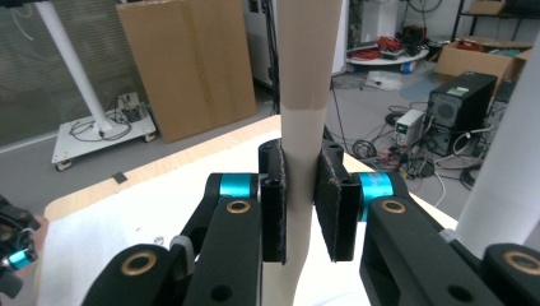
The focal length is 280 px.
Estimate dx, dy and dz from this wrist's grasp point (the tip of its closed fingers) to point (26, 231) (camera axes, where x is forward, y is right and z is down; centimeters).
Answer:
(12.6, -22.0, 6.2)

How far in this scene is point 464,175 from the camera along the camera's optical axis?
1438 millimetres

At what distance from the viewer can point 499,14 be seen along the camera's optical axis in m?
2.266

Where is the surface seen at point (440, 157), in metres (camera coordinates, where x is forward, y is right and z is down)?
(1.580, 0.977, 0.028)

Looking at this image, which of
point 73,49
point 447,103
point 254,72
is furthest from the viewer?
point 254,72

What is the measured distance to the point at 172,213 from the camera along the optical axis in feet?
1.613

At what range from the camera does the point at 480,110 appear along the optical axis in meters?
1.514

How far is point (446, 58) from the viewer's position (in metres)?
2.258

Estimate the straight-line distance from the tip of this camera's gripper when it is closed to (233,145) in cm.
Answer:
56.9

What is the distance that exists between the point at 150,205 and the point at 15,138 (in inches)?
94.28

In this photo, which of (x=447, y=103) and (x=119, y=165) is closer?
(x=447, y=103)

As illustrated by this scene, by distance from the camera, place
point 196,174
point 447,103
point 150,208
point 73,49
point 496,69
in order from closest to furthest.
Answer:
1. point 150,208
2. point 196,174
3. point 447,103
4. point 73,49
5. point 496,69

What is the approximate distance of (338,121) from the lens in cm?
204.1

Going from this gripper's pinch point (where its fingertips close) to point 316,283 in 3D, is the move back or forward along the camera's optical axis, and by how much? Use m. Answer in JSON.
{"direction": "forward", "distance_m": 0.244}

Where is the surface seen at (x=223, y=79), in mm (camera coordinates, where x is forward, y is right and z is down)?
(1899, -317, -500)

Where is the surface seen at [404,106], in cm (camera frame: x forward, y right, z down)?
(211.1, 103.0, -35.3)

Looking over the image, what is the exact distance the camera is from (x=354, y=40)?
9.712 feet

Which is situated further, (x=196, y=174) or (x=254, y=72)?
(x=254, y=72)

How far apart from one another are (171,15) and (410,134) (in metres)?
1.560

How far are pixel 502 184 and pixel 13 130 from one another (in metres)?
2.871

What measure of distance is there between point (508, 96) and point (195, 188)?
5.267ft

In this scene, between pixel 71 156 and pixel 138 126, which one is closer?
pixel 71 156

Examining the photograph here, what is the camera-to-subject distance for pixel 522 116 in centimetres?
7.1

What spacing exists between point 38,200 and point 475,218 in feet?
6.715

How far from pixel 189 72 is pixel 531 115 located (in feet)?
6.142

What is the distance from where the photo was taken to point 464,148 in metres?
1.517

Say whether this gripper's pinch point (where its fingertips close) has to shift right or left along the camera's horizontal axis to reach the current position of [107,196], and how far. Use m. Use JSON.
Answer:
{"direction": "left", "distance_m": 0.330}
